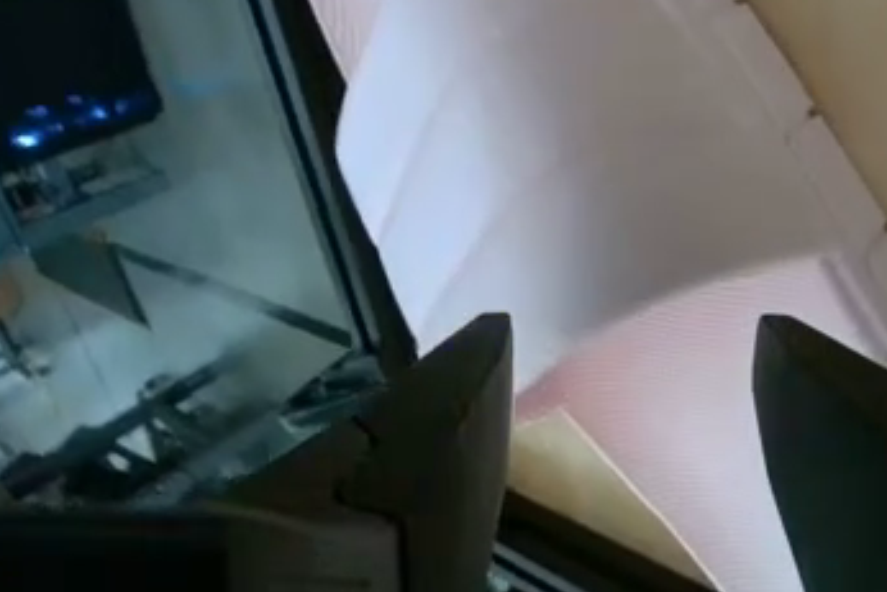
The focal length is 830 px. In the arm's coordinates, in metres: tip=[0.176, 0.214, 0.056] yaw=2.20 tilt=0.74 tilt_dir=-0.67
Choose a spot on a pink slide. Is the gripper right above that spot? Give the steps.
Pink slide: pixel (603, 183)
Where the gripper would land: (768, 246)
Error right in the image ≈ -0.022 m
Error up in the image ≈ 0.009 m
Image right, in the arm's axes = (cos(yaw), sin(yaw)) = (cos(2.20), sin(2.20)) = (-0.589, 0.808)
Image up, in the arm's axes = (-sin(yaw), cos(yaw)) = (-0.808, -0.589)
Move = error right × image right + error up × image up = -0.022 × (-0.589, 0.808) + 0.009 × (-0.808, -0.589) = (0.006, -0.023) m
New position = tip + move = (0.176, 0.214) + (0.006, -0.023) = (0.182, 0.191) m
Length of the move = √(0.006² + (-0.023)²) = 0.024 m
Lined up (within 0.02 m)? 0.024 ≥ 0.02, so no
